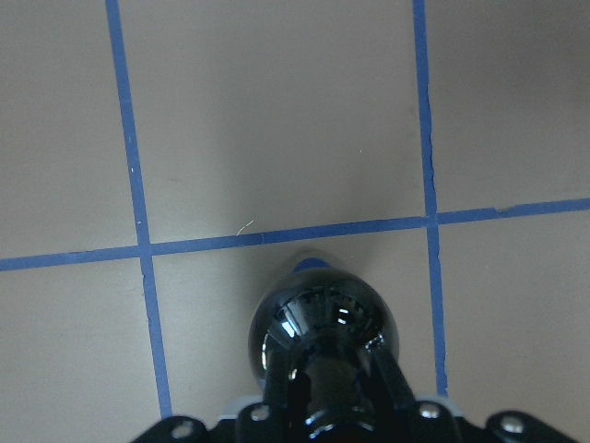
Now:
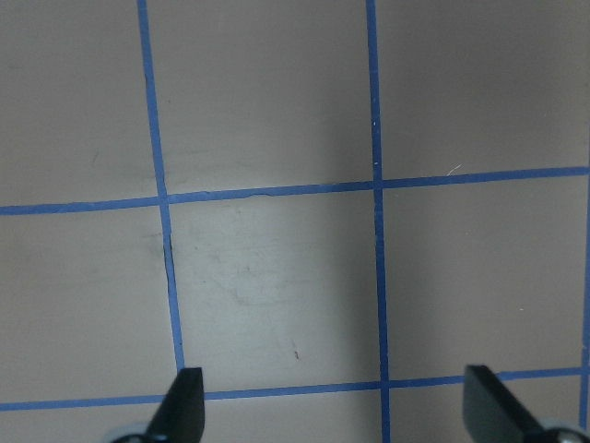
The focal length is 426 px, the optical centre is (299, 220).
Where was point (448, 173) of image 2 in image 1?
[237, 232]
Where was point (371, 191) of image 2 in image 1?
[138, 259]
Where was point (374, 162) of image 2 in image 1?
[137, 221]
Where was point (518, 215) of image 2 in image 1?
hidden
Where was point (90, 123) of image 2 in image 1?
out of view
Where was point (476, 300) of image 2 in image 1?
hidden
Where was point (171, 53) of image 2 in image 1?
out of view
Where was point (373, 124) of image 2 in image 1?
[132, 171]
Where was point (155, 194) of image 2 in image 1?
out of view
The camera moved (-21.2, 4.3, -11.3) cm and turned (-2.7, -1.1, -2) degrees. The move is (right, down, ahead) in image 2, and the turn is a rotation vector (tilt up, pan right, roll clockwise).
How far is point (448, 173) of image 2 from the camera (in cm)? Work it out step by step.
Match in image 1: (237, 232)
Lens distortion: small
Corrected for the turn = (237, 232) rotated by (2.7, 1.1, 2) degrees = (245, 210)
Parallax in x = 245 - 448 = -203 px
Pixels from centre = 245 - 299 = -54 px
Depth = (focal length × move right - pixels from centre × move ahead) / parallax = (426 × (-21.2) - (-54) × (-11.3)) / (-203) = (-9031.2 - 610.2) / (-203) = -9641.4 / (-203) = 47.5 cm
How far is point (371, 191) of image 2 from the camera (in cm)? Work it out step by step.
Match in image 1: (138, 259)
Lens distortion: small
Corrected for the turn = (138, 259) rotated by (2.7, 1.1, 2) degrees = (147, 233)
Parallax in x = 147 - 371 = -224 px
Pixels from centre = 147 - 299 = -152 px
Depth = (focal length × move right - pixels from centre × move ahead) / parallax = (426 × (-21.2) - (-152) × (-11.3)) / (-224) = (-9031.2 - 1717.6) / (-224) = -10748.8 / (-224) = 48.0 cm
